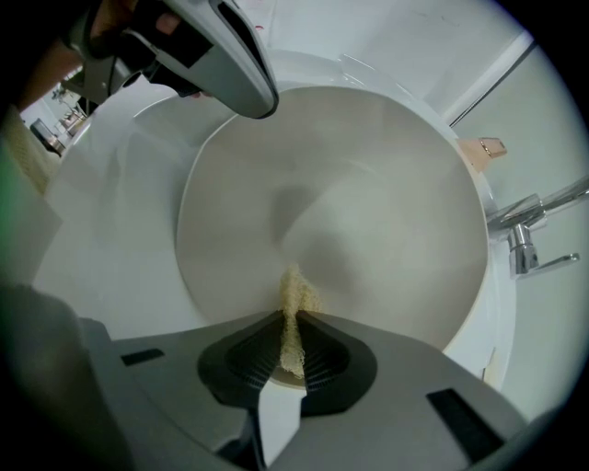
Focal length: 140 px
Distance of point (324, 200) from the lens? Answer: 18.1 centimetres
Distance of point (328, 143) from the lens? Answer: 17.6 centimetres
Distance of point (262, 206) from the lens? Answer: 17.0 centimetres
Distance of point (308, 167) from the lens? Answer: 18.6 centimetres
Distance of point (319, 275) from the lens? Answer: 16.3 centimetres
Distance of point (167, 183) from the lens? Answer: 11.2 centimetres
